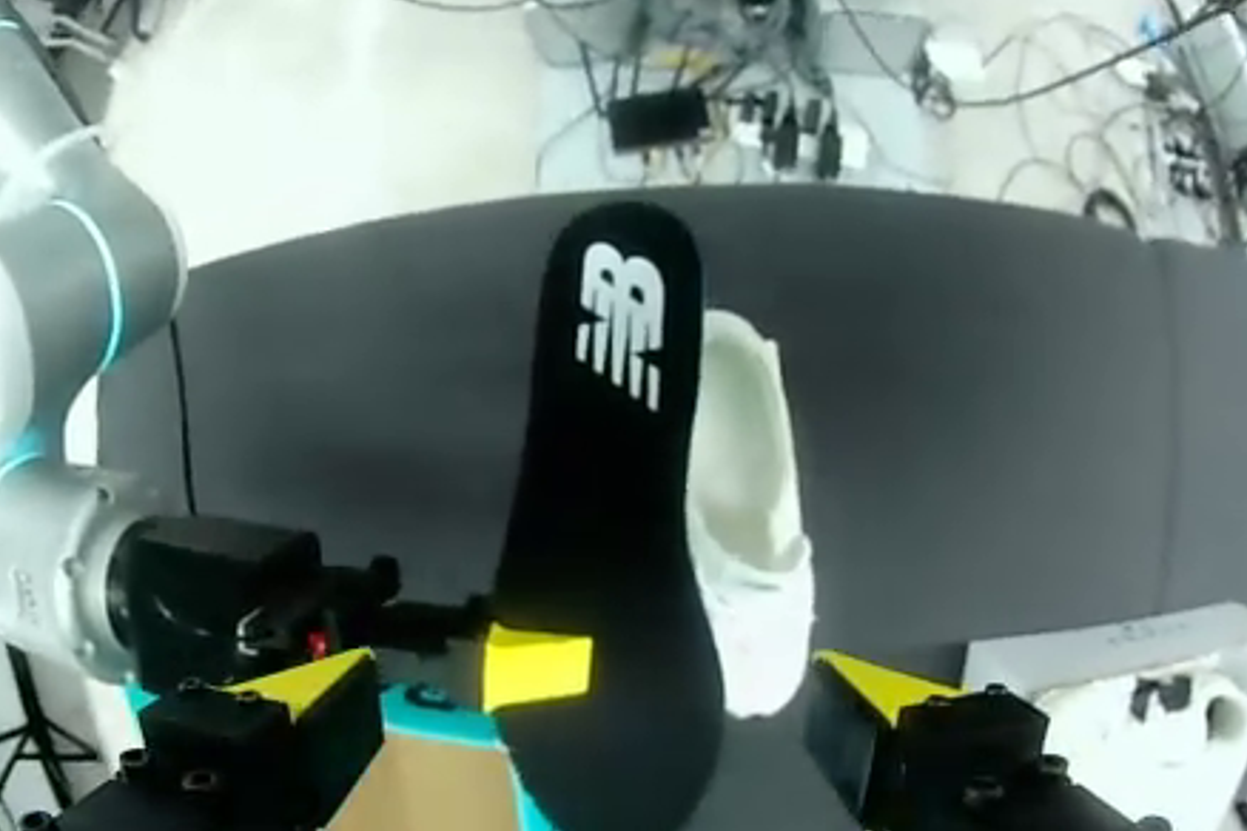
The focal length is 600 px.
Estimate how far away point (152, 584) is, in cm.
16.9
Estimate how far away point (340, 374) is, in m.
0.507
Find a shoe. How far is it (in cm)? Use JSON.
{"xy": [772, 655], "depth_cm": 37.1}
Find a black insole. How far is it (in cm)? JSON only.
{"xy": [613, 761], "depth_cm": 20.7}
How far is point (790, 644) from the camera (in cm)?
38.3
